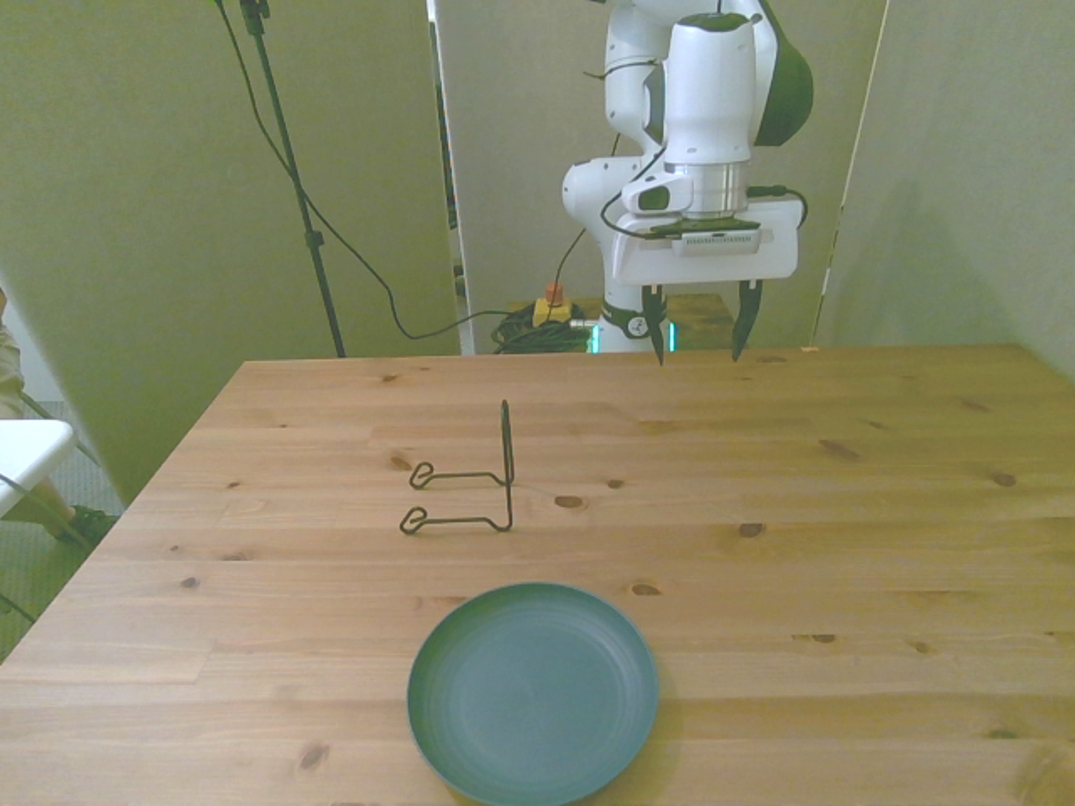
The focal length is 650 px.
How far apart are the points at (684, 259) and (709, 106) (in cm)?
15.2
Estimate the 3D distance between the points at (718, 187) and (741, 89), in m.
0.087
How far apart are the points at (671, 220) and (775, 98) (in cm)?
17.1
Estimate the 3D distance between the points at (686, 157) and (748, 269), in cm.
14.1
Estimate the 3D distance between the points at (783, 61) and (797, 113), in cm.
5.4
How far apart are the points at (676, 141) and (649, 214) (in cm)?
7.2
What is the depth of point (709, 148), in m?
0.627
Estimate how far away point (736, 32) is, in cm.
58.9
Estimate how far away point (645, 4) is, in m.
0.808
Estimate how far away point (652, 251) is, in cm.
69.5
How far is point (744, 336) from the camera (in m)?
0.742
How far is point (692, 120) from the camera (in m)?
0.619
